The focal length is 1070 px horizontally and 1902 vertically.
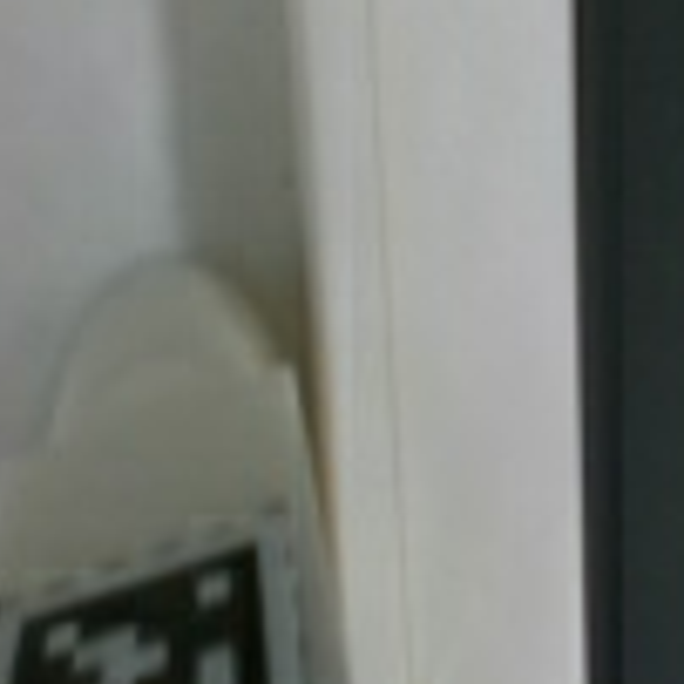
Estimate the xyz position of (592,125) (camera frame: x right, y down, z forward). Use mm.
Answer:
(33, -16, 148)

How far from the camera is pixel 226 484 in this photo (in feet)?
0.318

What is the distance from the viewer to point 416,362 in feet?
0.391

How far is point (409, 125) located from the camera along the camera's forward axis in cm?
11.5

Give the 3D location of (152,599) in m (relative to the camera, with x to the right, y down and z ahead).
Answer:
(-0.016, 0.012, 0.087)

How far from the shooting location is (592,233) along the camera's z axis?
0.150m

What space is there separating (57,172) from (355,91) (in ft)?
0.144

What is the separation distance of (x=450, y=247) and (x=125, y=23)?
0.149 feet

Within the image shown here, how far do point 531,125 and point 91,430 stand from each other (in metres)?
0.050

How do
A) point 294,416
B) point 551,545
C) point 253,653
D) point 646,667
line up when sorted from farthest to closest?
point 646,667 → point 551,545 → point 294,416 → point 253,653

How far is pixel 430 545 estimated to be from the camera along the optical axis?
12.3cm

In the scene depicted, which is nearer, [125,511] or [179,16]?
[125,511]

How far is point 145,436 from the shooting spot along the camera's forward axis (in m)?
0.107

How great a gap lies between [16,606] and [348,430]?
1.62 inches

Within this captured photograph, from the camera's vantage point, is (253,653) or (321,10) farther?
(321,10)

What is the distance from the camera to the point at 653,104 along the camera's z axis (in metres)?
0.149

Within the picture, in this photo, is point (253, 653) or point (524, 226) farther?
point (524, 226)

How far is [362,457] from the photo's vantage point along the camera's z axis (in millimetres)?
120

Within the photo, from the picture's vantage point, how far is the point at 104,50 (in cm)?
13.4

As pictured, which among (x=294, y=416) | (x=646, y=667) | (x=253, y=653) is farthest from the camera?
(x=646, y=667)

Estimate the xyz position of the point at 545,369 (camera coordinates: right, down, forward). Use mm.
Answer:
(23, 2, 121)

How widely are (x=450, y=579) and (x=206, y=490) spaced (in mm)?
37

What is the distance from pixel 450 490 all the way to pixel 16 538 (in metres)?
0.049
